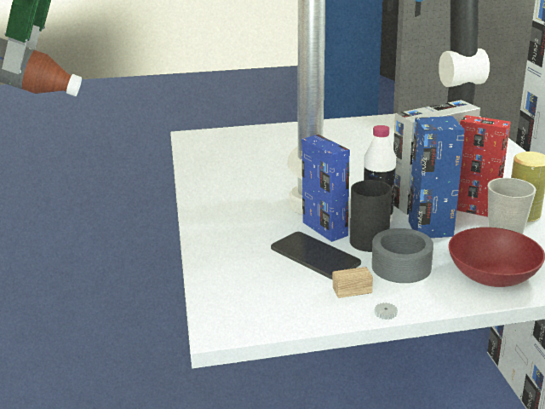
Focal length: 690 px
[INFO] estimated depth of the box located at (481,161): 1.28 meters
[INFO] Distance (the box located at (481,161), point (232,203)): 0.50 meters
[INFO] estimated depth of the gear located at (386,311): 1.05 meters
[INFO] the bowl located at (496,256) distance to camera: 1.18 meters
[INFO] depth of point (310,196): 1.28 meters
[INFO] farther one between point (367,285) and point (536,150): Point (536,150)
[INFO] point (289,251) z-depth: 1.22 meters
